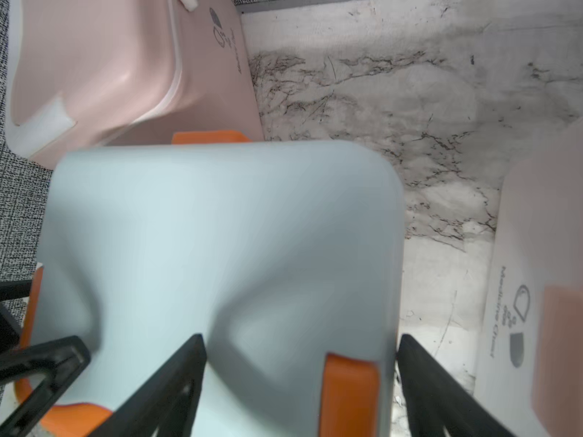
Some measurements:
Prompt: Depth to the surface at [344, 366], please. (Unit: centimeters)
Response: Approx. 8.0 centimeters.

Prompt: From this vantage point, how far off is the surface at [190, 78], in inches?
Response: Approx. 6.6 inches.

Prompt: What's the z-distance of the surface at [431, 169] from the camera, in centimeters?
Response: Approx. 21.5 centimeters.

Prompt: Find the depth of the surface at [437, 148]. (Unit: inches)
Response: Approx. 8.5 inches.

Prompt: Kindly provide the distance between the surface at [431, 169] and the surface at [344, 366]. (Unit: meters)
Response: Approx. 0.195 meters.

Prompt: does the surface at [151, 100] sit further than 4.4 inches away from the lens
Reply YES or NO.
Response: YES.

